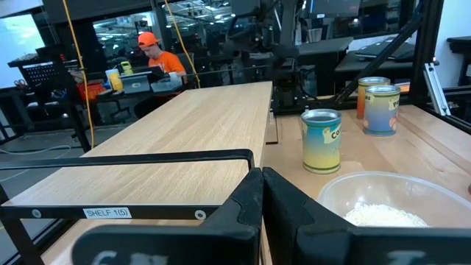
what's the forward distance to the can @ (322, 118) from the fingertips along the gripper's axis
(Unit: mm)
~292 mm

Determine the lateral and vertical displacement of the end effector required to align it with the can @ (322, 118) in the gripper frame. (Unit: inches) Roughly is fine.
right 5 in, then down 2 in

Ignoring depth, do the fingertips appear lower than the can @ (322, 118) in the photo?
yes

